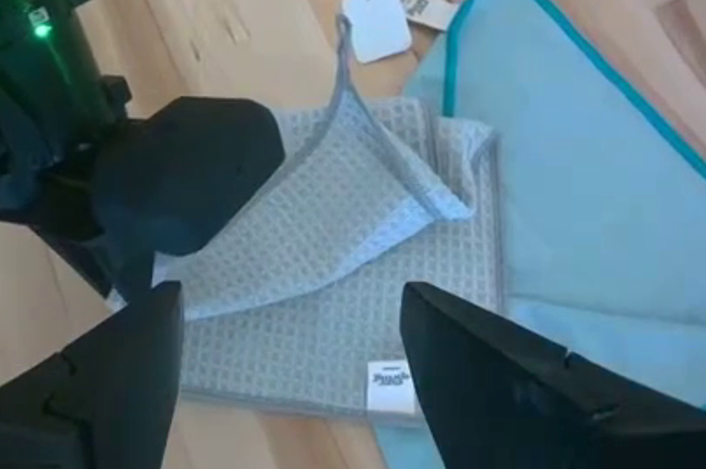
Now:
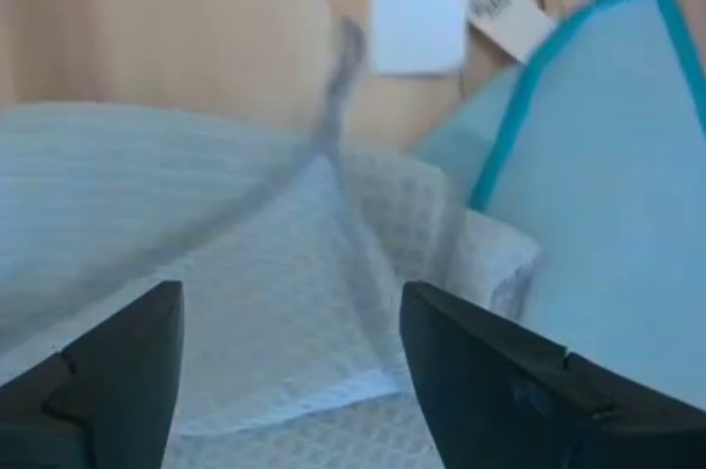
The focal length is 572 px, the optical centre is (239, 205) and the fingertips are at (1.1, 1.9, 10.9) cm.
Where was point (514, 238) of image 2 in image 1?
[473, 124]
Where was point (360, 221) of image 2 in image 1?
[381, 123]
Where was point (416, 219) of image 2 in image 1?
[407, 124]
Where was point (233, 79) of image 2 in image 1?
[279, 88]
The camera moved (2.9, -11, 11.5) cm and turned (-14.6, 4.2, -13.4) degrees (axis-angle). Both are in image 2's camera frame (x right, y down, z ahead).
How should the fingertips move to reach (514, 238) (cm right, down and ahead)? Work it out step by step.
Same point in image 1: (473, 124)
Lens distortion: small
With the camera's turn undone = (473, 124) rotated by (14.6, -4.2, 13.4) degrees = (467, 28)
Shift in y = 28 - 238 = -210 px
Pixels from centre = 28 - 205 = -177 px
Depth = (focal length * move down - pixels from centre * move ahead) / shift = (572 * (-11) - (-177) * 11.5) / (-210) = (-6292 - (-2035.5)) / (-210) = -4256.5 / (-210) = 20.3 cm
Right of the camera = (x - centre x) * depth / focal length = (514 - 239) * 20.3 / 572 = 9.8 cm
Down from the camera = (y - centre y) * depth / focal length = (238 - 205) * 20.3 / 572 = 1.2 cm
From the fingertips = (right, down, depth) - fingertips = (9.8, 1.2, 20.3) - (1.1, 1.9, 10.9) = (8.7, -0.7, 9.4) cm
Would the fingertips close on that exact spot? no
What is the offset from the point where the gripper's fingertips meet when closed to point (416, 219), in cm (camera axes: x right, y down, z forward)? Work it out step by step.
Same point in image 1: (407, 124)
Lens distortion: small
With the camera's turn undone = (407, 124) rotated by (14.6, -4.2, 13.4) degrees = (404, 11)
Shift in y = 11 - 219 = -208 px
Pixels from centre = 11 - 205 = -194 px
Depth = (focal length * move down - pixels from centre * move ahead) / shift = (572 * (-11) - (-194) * 11.5) / (-208) = (-6292 - (-2231)) / (-208) = -4061 / (-208) = 19.5 cm
Right of the camera = (x - centre x) * depth / focal length = (416 - 239) * 19.5 / 572 = 6.0 cm
Down from the camera = (y - centre y) * depth / focal length = (219 - 205) * 19.5 / 572 = 0.5 cm
From the fingertips = (right, down, depth) - fingertips = (6.0, 0.5, 19.5) - (1.1, 1.9, 10.9) = (4.9, -1.4, 8.6) cm
Would the fingertips close on that exact spot? no
